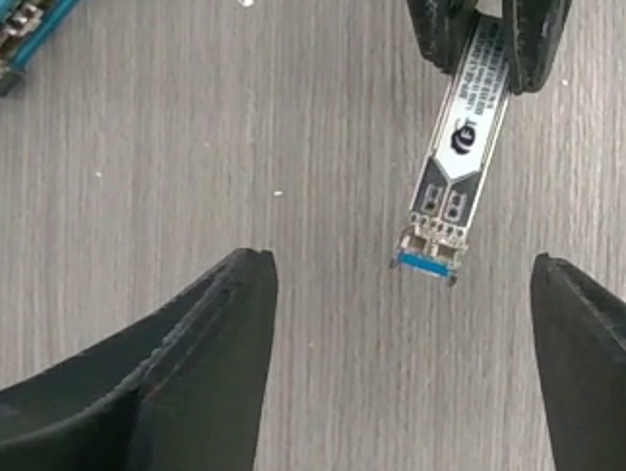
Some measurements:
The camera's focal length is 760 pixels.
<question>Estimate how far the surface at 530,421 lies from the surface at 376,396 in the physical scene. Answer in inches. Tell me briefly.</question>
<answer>Around 2.5 inches, point to point.</answer>
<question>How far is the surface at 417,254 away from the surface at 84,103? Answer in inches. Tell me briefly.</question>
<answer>Around 8.6 inches.</answer>
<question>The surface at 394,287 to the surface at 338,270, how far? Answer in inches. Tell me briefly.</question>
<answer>I'd say 0.9 inches.</answer>
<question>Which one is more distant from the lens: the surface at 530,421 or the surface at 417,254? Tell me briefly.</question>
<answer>the surface at 530,421</answer>
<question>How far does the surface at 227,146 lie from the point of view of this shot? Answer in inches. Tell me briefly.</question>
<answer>Maybe 12.6 inches.</answer>
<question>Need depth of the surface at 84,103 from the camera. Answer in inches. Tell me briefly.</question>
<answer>Around 13.1 inches.</answer>
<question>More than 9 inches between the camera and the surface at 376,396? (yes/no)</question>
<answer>Yes.</answer>
